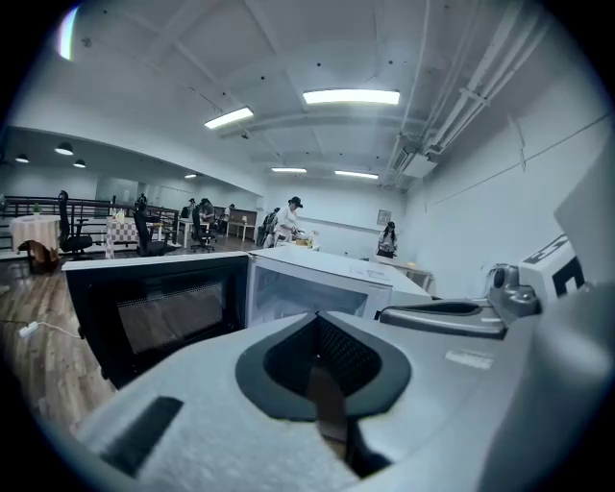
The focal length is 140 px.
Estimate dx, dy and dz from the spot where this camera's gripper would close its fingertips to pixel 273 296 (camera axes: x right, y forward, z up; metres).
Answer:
(-0.150, 0.415, -0.145)

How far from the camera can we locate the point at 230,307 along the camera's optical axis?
320 mm

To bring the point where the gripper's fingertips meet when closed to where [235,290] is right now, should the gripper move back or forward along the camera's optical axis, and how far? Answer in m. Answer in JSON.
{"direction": "forward", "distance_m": 0.217}

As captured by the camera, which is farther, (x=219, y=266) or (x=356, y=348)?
(x=219, y=266)

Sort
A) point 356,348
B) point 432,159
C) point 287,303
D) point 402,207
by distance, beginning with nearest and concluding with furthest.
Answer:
point 356,348 → point 287,303 → point 432,159 → point 402,207

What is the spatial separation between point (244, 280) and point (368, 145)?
13.251 feet

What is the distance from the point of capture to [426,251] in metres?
2.756

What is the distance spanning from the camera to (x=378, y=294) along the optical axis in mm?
280

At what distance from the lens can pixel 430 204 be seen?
280.9cm

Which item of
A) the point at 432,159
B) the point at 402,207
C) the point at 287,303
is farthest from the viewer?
the point at 402,207

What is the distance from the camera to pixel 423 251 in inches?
113.53

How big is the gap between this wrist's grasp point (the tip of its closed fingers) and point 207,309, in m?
0.295

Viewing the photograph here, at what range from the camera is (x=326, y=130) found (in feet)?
9.517

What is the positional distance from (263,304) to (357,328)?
45.3 cm

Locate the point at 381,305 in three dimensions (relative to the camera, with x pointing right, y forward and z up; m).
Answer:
(0.149, 0.277, -0.129)

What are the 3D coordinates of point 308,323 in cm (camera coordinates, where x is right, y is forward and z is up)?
(-0.1, 9.3, -5.5)

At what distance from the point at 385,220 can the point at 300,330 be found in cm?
542.7

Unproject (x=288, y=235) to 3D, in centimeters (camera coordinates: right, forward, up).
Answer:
(-41.3, 269.5, 16.2)

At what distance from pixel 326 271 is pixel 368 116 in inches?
129.57

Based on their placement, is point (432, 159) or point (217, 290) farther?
point (432, 159)

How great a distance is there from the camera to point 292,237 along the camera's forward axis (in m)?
2.752

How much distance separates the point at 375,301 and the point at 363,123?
3.464 meters

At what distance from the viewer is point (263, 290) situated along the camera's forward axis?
1.563 feet

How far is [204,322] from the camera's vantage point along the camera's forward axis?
259 mm

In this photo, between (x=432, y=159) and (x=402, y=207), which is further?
(x=402, y=207)

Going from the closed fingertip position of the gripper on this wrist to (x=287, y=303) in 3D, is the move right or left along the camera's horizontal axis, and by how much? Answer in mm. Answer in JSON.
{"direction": "left", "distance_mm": 95}

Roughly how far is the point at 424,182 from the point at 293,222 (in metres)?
3.749
